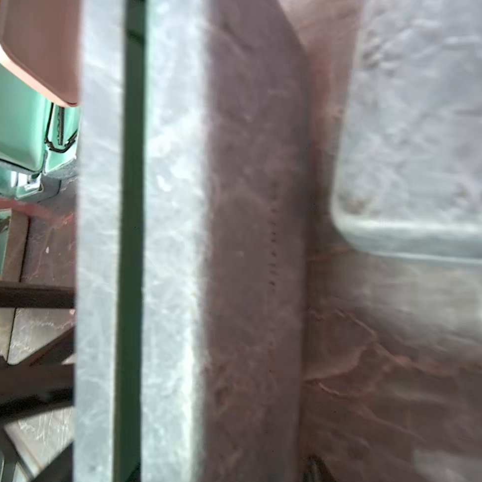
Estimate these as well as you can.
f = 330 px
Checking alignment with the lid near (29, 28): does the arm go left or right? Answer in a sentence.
To bring the tool in line with the lid near (29, 28), nudge it left.
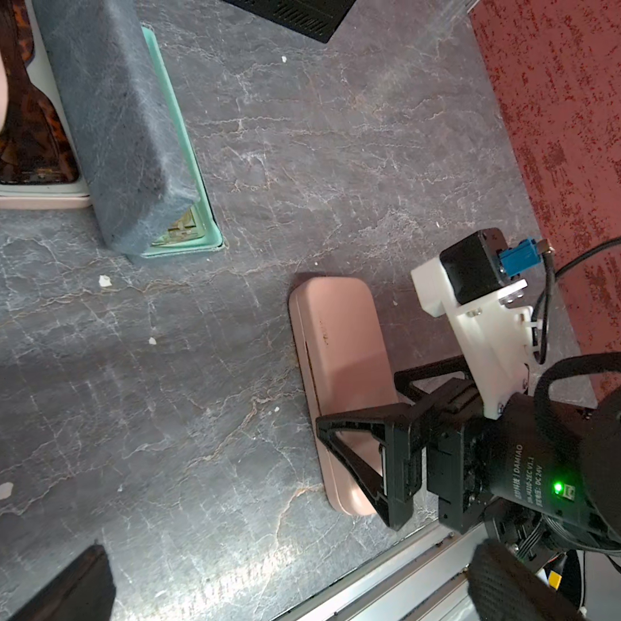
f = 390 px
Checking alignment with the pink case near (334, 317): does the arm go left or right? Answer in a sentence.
To bring the tool in line with the pink case near (334, 317), nudge it right.
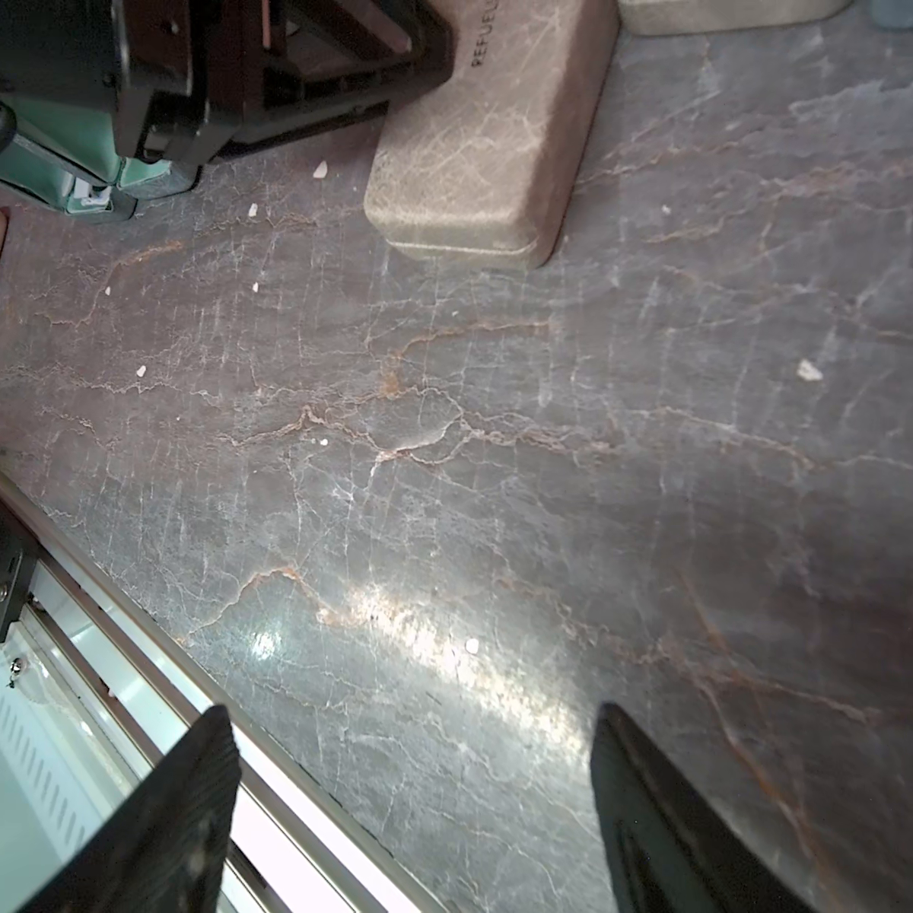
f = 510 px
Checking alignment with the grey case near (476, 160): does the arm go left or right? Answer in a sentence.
To bring the tool in line with the grey case near (476, 160), nudge it right.
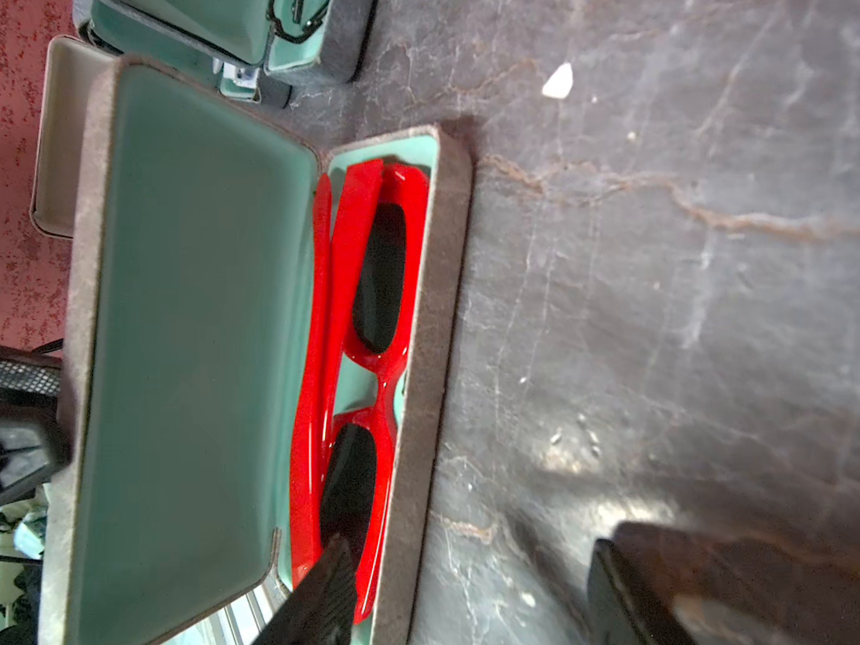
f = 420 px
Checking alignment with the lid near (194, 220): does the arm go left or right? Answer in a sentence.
To bring the tool in line with the lid near (194, 220), nudge it left.
